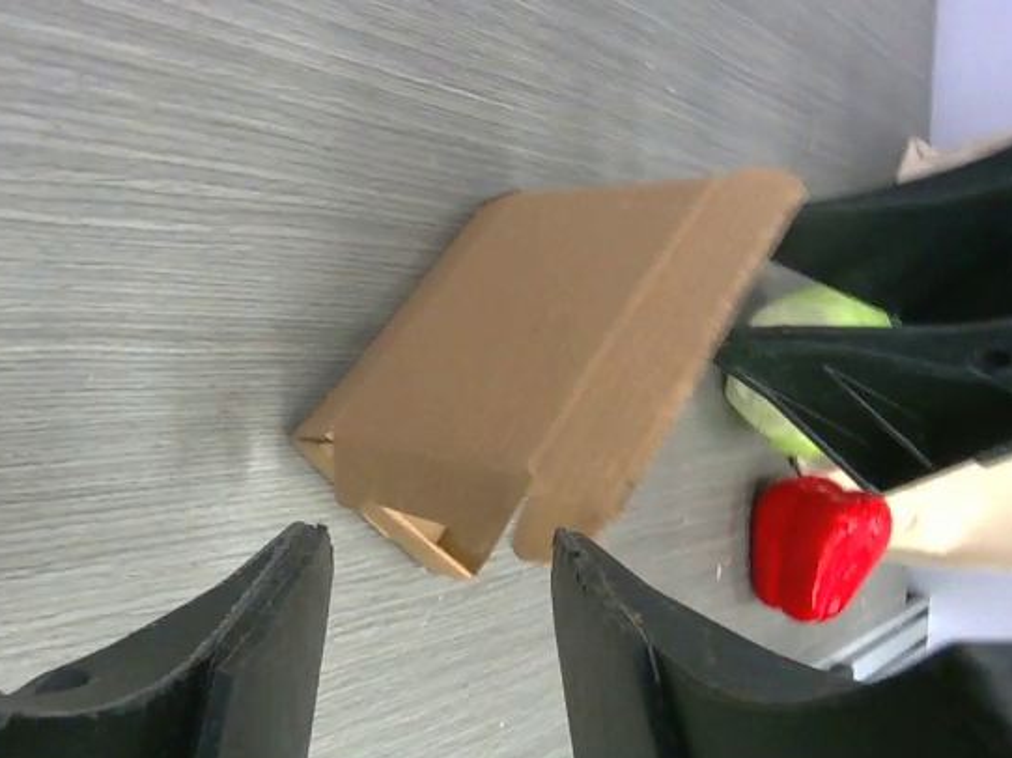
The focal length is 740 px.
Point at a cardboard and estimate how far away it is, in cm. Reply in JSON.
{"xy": [531, 381], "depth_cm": 20.5}
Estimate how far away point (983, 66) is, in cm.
63.9
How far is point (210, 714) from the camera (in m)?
0.075
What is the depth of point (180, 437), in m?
0.230
